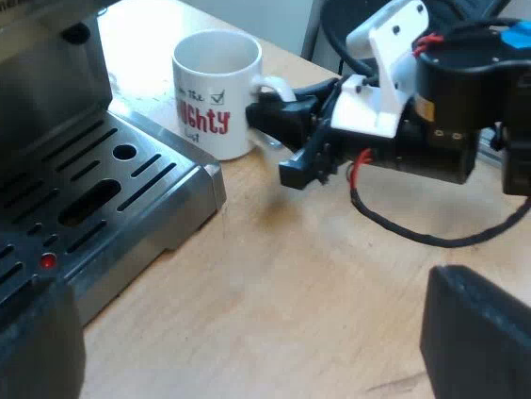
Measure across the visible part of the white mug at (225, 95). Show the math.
Real span ≈ 10.7 cm
Endpoints: (185, 39), (255, 137)
Span in the image = √((255 − 185)² + (137 − 39)²) = 120 px
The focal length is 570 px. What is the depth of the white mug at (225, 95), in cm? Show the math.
Distance from the camera = focal length × real span / span in the image = 570 × 10.7 / 120 = 50.8 cm
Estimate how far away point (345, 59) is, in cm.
101.9
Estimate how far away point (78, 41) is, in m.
0.350
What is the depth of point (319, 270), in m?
0.469
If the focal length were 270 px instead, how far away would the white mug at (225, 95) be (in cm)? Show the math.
Distance from the camera = focal length × real span / span in the image = 270 × 10.7 / 120 = 24.1 cm
